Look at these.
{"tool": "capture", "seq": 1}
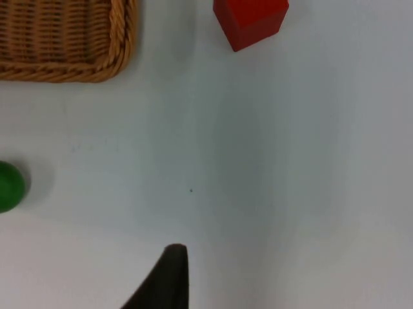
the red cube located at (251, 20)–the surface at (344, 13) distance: 114 mm
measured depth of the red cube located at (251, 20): 332 mm
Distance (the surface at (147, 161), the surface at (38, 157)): 95 mm
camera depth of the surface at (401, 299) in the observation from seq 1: 341 mm
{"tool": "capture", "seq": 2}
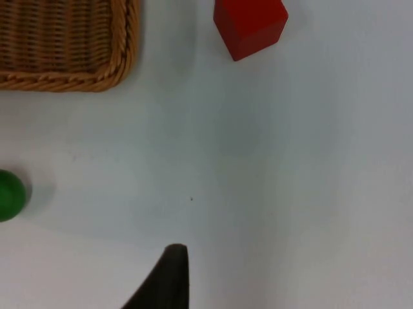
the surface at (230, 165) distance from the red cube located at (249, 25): 123 mm
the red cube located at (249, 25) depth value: 336 mm
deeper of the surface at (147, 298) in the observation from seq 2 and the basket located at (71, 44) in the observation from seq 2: the basket located at (71, 44) in the observation from seq 2
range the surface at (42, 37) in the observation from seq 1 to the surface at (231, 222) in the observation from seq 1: 239 mm
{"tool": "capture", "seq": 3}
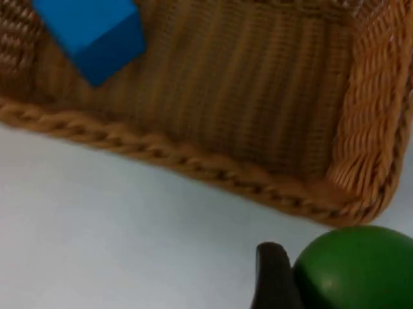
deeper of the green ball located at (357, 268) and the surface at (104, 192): the surface at (104, 192)
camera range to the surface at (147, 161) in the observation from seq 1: 354 mm
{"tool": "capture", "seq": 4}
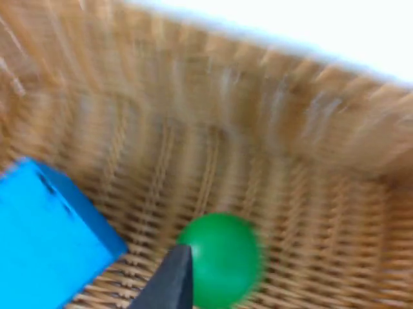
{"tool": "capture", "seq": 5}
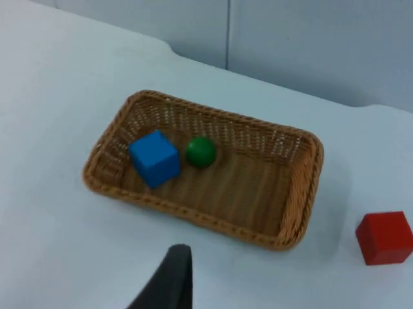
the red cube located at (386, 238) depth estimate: 462 mm
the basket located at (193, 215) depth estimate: 462 mm
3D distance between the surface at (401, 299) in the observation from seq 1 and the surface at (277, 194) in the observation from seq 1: 138 mm
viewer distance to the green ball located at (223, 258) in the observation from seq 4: 168 mm
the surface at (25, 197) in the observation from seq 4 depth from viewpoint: 153 mm
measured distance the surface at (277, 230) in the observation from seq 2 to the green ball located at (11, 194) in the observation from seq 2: 223 mm
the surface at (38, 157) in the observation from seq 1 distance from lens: 351 mm
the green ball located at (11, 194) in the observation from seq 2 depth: 316 mm
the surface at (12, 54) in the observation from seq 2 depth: 360 mm
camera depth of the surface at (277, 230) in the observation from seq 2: 349 mm
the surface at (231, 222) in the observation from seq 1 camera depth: 347 mm
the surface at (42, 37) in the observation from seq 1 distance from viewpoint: 358 mm
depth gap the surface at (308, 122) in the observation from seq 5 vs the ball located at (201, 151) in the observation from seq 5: 99 mm
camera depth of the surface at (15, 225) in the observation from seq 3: 278 mm
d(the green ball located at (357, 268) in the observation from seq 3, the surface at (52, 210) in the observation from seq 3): 232 mm
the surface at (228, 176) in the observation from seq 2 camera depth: 356 mm
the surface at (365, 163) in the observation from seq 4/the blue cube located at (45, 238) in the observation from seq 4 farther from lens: the surface at (365, 163) in the observation from seq 4
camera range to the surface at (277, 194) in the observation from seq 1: 353 mm
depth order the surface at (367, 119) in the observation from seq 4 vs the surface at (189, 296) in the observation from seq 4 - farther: the surface at (367, 119) in the observation from seq 4
